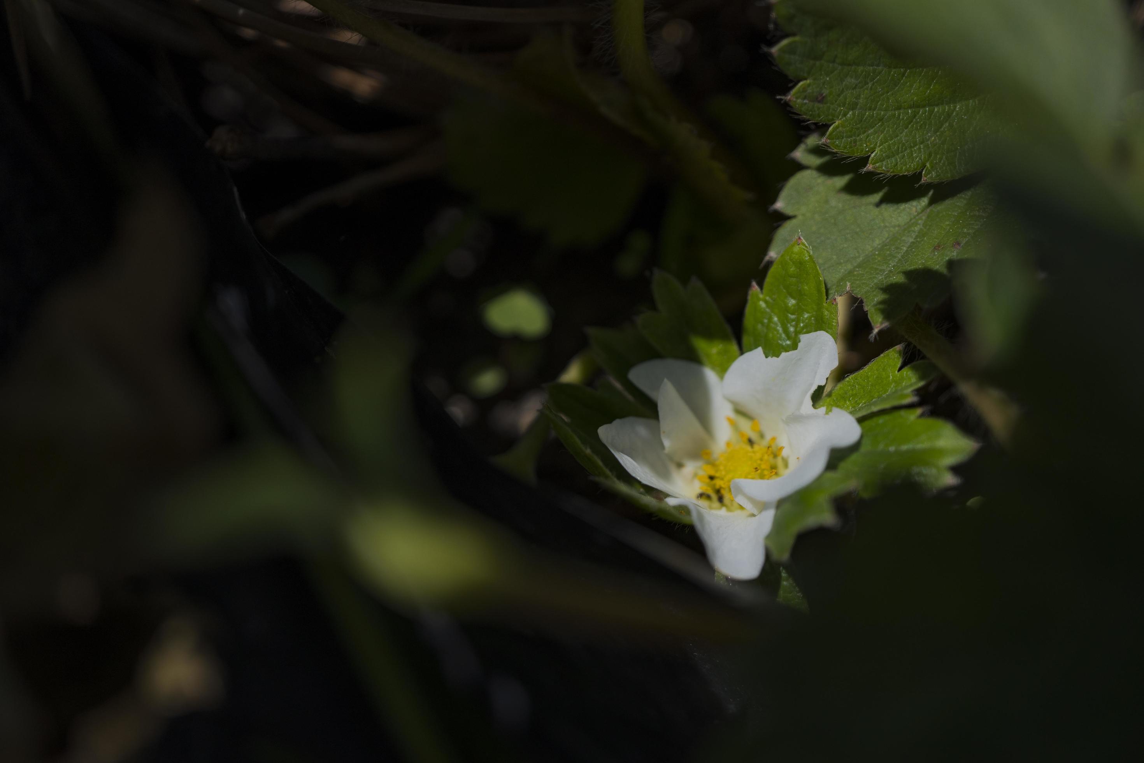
The small green leaflet at (886, 232) has a depth from the camera of fourteen centimetres.
The green sepal at (906, 452) is at a depth of twelve centimetres.
The white flower at (734, 442) is at a depth of fourteen centimetres.
The vector from the point at (611, 154) to the white flower at (734, 442) has a length of six centimetres.
From the look of it, the white petal at (801, 456) is thirteen centimetres from the camera.
The estimated depth of the plant stem at (962, 377) from the camera is thirteen centimetres.
